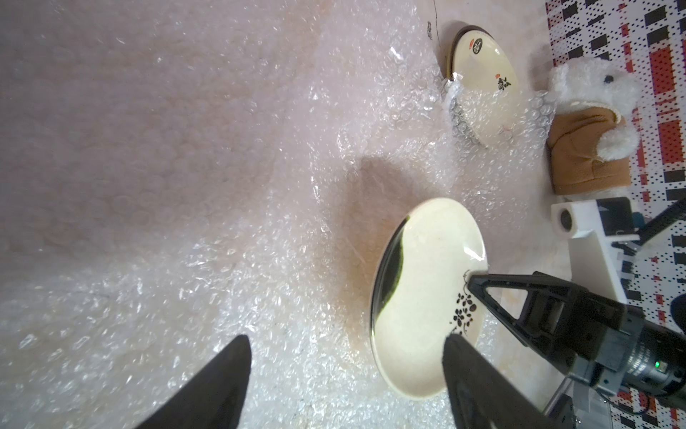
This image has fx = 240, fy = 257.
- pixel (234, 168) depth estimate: 17.2 cm
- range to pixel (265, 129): 18.4 cm
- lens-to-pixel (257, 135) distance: 18.1 cm
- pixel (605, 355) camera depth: 17.5 cm
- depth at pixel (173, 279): 15.1 cm
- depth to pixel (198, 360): 15.6 cm
